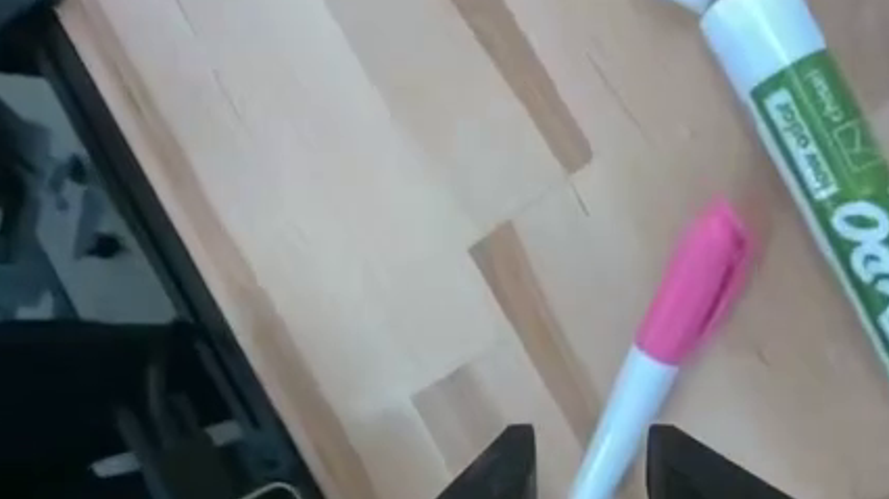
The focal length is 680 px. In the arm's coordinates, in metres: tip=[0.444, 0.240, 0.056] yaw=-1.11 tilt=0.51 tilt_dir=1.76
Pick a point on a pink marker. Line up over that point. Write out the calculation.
Pink marker: at (706, 272)
Going straight down, the gripper lands at: (682, 366)
Offset right in the image ≈ 0.004 m
Offset up in the image ≈ 0.022 m
Image right, in the arm's axes = (cos(yaw), sin(yaw)) = (cos(-1.11), sin(-1.11)) = (0.445, -0.896)
Image up, in the arm's axes = (-sin(yaw), cos(yaw)) = (0.896, 0.445)
Move = offset right × image right + offset up × image up = 0.004 × (0.445, -0.896) + 0.022 × (0.896, 0.445) = (0.021, 0.006) m
Target = tip + move = (0.444, 0.240) + (0.021, 0.006) = (0.465, 0.246) m
Distance to move = √(0.021² + 0.006²) = 0.022 m
Already lined up (within 0.02 m)? 0.022 ≥ 0.02, so no
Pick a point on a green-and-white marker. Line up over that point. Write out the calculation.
Green-and-white marker: at (762, 32)
Going straight down, the gripper lands at: (682, 366)
Offset right in the image ≈ 0.015 m
Offset up in the image ≈ 0.068 m
Image right, in the arm's axes = (cos(yaw), sin(yaw)) = (cos(-1.11), sin(-1.11)) = (0.445, -0.896)
Image up, in the arm's axes = (-sin(yaw), cos(yaw)) = (0.896, 0.445)
Move = offset right × image right + offset up × image up = 0.015 × (0.445, -0.896) + 0.068 × (0.896, 0.445) = (0.068, 0.017) m
Target = tip + move = (0.444, 0.240) + (0.068, 0.017) = (0.512, 0.257) m
Distance to move = √(0.068² + 0.017²) = 0.070 m
Already lined up (within 0.02 m)? 0.070 ≥ 0.02, so no
